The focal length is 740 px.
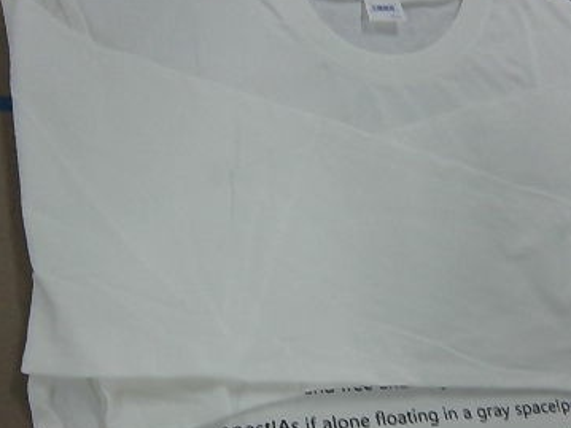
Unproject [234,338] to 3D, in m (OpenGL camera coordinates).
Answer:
(-0.031, -0.076, -0.452)

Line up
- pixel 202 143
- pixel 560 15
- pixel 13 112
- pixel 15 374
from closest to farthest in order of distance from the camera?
1. pixel 15 374
2. pixel 13 112
3. pixel 202 143
4. pixel 560 15

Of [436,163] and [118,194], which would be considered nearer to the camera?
[118,194]

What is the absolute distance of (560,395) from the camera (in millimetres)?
506

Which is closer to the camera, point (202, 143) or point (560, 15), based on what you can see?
point (202, 143)

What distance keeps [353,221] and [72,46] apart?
22.0 cm

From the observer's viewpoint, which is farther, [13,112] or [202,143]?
[202,143]

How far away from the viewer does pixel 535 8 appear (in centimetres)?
62.2

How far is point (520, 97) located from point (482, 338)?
20.0cm

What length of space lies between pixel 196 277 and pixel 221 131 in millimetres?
104

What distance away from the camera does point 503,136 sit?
0.566 m

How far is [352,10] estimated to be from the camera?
0.567 metres

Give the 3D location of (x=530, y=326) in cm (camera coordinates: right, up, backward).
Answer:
(17.1, -7.9, -51.7)

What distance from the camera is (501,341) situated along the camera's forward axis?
19.91 inches

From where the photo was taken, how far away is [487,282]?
1.700 feet

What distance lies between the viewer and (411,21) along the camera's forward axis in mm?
580

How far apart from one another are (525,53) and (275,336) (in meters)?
0.320

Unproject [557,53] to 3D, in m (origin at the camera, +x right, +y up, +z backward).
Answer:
(0.222, 0.131, -0.611)

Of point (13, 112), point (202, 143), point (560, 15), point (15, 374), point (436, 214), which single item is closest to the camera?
point (15, 374)

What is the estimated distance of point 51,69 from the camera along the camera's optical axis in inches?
18.84

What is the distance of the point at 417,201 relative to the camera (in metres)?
0.524

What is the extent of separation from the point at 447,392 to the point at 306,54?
25.6cm

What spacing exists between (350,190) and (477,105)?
0.134m
